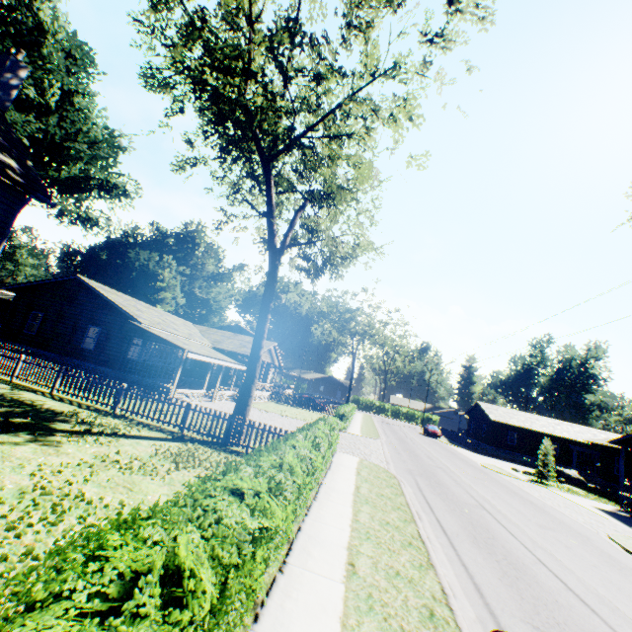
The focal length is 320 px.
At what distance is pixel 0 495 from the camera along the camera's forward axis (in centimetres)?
591

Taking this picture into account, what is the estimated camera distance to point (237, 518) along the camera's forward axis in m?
3.37

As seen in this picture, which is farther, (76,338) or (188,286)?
(188,286)

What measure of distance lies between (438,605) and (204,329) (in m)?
33.7

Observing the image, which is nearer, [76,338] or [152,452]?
[152,452]

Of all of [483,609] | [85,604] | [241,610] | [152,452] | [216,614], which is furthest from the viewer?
[152,452]

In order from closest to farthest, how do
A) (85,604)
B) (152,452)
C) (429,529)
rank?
(85,604)
(429,529)
(152,452)

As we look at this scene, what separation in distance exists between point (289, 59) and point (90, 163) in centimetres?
4148

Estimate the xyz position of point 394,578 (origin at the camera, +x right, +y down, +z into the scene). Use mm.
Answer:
(1547, 5166, 6227)

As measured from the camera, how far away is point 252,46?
13148mm

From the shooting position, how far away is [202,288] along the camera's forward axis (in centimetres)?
6031

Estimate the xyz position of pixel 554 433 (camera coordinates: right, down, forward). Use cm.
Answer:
(3054, 1499, 4047)

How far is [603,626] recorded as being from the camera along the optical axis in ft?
21.5

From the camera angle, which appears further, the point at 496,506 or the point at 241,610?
the point at 496,506

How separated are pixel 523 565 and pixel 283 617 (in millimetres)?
7841

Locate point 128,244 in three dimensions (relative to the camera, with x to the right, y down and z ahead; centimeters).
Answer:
(-3733, -1428, 6303)

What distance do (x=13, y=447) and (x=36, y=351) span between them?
1841cm

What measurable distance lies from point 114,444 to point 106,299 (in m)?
15.6

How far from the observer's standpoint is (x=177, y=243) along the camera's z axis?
66.1 metres

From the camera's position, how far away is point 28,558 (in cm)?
454

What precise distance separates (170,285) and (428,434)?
46.5 m

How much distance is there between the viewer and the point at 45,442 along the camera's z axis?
350 inches

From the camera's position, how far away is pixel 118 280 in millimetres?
55594
